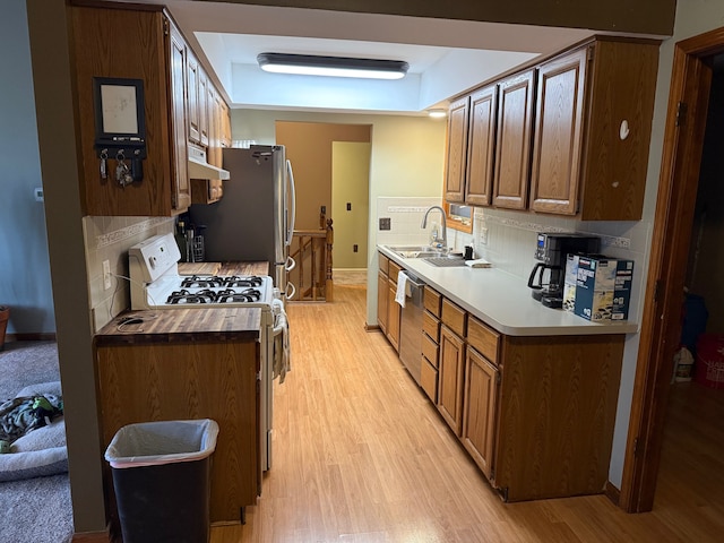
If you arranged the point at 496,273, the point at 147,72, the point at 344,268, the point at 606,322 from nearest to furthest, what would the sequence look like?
the point at 147,72
the point at 606,322
the point at 496,273
the point at 344,268

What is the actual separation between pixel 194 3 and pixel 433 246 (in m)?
3.22

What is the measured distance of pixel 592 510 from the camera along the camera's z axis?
7.71ft

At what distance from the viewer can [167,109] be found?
1966mm

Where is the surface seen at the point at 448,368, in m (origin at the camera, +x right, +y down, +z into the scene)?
(0.51, 0.57, 2.97)

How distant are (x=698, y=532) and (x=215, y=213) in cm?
339

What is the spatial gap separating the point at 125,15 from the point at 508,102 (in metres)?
1.99

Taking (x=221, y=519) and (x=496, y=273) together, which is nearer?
(x=221, y=519)

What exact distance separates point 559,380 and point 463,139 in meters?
1.87

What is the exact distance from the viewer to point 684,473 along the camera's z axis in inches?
106

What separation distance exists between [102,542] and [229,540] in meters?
0.50

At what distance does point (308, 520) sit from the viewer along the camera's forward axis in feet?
7.39

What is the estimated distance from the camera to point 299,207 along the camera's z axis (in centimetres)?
762

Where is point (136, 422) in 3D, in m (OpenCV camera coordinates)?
(-0.92, 0.62, 2.05)

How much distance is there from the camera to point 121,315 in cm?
225

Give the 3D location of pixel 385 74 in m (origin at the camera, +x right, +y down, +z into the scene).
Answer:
(0.18, -1.57, 3.98)

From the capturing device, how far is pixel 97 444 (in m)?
1.98

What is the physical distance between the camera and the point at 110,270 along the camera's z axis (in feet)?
7.02

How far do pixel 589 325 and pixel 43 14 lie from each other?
2.47m

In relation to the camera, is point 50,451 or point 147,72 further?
point 50,451

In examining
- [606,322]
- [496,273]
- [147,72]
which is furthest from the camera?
[496,273]

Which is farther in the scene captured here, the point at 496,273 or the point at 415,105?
the point at 415,105

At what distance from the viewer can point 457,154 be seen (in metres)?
3.62
